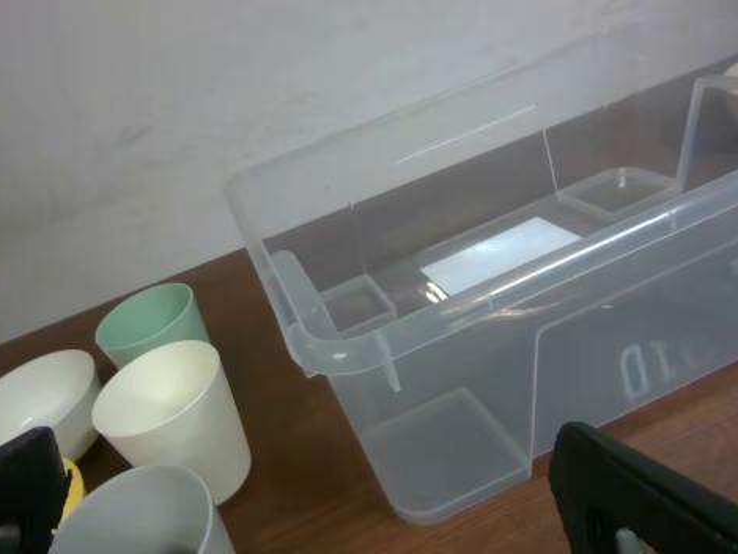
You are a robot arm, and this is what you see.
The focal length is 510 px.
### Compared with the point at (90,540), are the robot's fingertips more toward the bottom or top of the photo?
Top.

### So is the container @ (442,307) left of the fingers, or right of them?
Right.

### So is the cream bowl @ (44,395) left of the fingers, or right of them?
Left.

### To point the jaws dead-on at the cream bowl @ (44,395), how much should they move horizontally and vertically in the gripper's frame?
Left 9.2 inches, then down 8.6 inches.

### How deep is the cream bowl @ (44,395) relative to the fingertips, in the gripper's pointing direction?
Roughly 10.9 inches.

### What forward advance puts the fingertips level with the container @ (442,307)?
Roughly 3.5 inches.

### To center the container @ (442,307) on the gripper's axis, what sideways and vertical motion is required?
Right 1.9 inches, then down 0.8 inches.

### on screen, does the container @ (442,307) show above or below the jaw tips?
Above.

